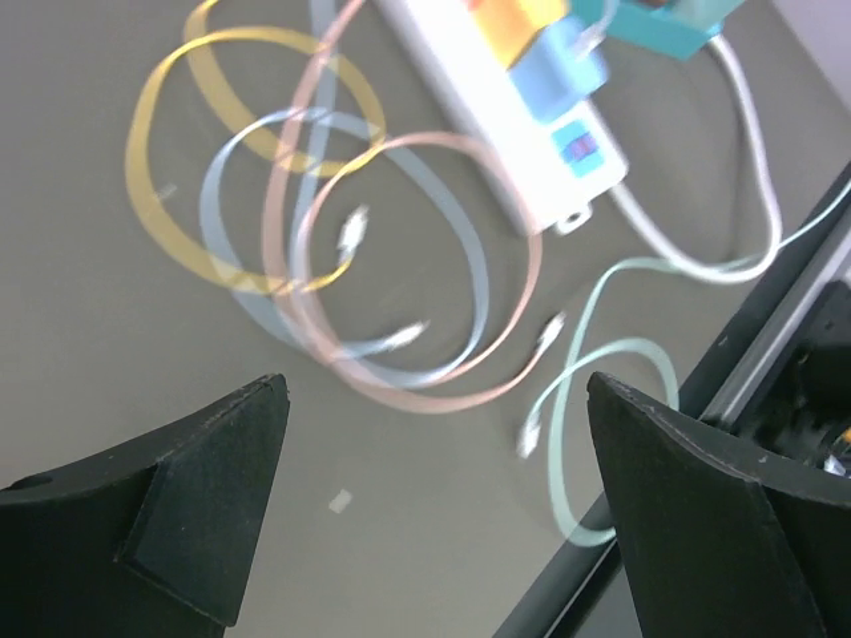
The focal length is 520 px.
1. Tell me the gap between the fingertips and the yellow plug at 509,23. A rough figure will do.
240 millimeters
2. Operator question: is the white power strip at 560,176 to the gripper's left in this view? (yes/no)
no
